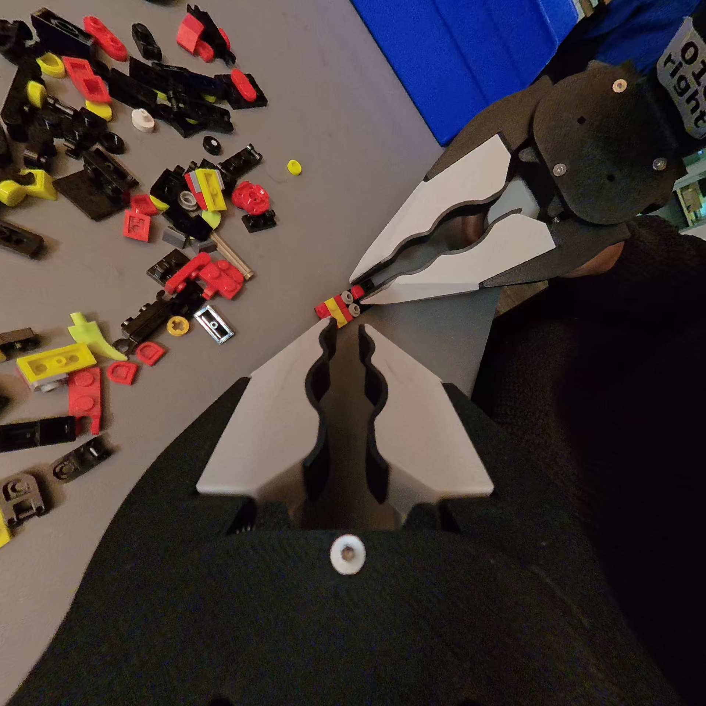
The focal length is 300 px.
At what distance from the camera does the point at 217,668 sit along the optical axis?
3.9 centimetres

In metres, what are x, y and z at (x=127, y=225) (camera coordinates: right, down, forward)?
(-0.087, -0.049, 0.114)

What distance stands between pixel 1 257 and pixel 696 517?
295 millimetres

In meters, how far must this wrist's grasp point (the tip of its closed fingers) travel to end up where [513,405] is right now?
0.136

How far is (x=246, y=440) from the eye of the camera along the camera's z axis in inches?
2.95

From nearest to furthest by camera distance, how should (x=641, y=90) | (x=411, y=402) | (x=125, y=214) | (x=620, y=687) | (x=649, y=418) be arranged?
(x=620, y=687) < (x=411, y=402) < (x=125, y=214) < (x=641, y=90) < (x=649, y=418)

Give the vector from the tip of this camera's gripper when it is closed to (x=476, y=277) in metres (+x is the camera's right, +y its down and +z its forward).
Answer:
(0.065, -0.025, 0.003)

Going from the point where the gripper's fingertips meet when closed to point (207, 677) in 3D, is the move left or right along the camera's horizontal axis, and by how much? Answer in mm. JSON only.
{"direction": "left", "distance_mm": 19}

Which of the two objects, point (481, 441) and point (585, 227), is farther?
point (585, 227)

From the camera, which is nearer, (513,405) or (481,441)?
(481,441)

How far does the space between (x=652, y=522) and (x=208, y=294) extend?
23.5 cm

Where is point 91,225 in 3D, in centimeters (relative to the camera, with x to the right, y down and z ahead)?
(-9.9, -4.8, 11.2)

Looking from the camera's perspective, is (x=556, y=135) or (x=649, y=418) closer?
(x=556, y=135)

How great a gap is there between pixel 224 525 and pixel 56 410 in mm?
81

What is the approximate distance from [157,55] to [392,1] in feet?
0.689

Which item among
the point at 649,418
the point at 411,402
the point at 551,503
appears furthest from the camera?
the point at 649,418

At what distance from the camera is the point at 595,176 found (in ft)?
0.463

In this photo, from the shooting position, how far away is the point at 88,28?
12.3 cm

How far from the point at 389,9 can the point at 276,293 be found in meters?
0.270

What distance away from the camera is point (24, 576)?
8.5 centimetres

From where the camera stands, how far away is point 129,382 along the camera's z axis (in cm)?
10.6

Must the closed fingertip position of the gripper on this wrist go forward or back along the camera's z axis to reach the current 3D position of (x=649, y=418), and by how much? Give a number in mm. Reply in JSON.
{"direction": "forward", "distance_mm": 22}

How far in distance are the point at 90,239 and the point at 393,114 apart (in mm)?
253

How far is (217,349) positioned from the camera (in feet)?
0.423

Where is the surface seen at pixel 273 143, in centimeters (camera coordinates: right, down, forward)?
(-4.6, -12.0, 17.0)

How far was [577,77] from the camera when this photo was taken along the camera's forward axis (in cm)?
13.9

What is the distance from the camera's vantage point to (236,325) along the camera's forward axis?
5.36 inches
